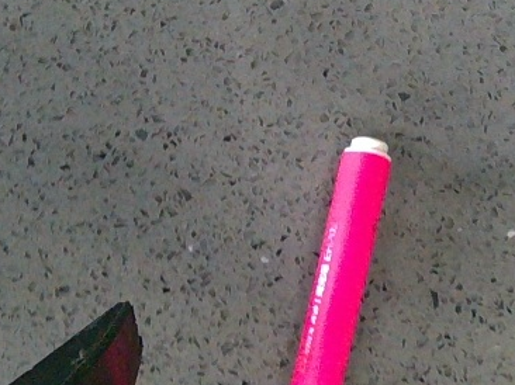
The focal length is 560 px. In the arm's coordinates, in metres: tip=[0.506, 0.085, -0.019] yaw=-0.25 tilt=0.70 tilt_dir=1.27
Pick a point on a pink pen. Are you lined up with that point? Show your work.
Pink pen: at (339, 308)
Spot straight below the gripper: (330, 311)
Error right in the picture ≈ 0.003 m
Error up in the picture ≈ 0.002 m
Picture right, in the arm's axes = (cos(yaw), sin(yaw)) = (cos(-0.25), sin(-0.25)) = (0.969, -0.247)
Picture up, in the arm's axes = (-sin(yaw), cos(yaw)) = (0.247, 0.969)
Move = error right · picture right + error up · picture up = 0.003 · (0.969, -0.247) + 0.002 · (0.247, 0.969) = (0.003, 0.001) m
New position = tip + move = (0.506, 0.085) + (0.003, 0.001) = (0.509, 0.086) m
Length of the move = √(0.003² + 0.001²) = 0.003 m
Lined up (within 0.02 m)? 0.003 < 0.02, so yes
